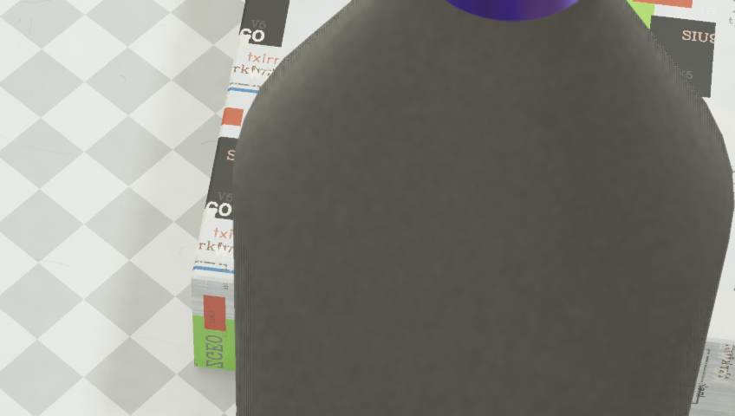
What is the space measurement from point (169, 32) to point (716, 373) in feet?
0.639

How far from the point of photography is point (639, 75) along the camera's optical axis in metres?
0.468

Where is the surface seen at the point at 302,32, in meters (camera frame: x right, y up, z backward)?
(-0.017, 0.047, -0.762)

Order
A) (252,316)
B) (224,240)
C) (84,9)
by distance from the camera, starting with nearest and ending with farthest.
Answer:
(252,316)
(224,240)
(84,9)

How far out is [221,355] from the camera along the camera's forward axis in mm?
745

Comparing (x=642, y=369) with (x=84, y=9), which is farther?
(x=84, y=9)

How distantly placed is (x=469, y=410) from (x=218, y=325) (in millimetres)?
257

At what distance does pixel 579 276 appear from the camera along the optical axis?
0.470 meters

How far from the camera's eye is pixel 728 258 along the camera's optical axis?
72.4 cm

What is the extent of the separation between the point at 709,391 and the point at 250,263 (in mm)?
262

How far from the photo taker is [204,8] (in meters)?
0.821

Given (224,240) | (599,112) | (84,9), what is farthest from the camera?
(84,9)

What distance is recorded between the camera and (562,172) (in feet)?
1.510

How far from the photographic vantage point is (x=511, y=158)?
17.99 inches

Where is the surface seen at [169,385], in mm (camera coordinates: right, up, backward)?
(-52, -46, -748)

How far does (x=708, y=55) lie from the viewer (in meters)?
0.761

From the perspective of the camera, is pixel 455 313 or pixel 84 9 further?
pixel 84 9

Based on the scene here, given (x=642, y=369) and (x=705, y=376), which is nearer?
(x=642, y=369)

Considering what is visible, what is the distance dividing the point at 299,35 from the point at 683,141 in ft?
0.952

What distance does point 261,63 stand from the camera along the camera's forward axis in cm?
75.5

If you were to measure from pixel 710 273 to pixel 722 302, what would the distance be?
22.8cm

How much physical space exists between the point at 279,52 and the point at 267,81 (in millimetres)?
249

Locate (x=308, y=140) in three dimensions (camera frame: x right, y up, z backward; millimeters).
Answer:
(-10, 11, -478)
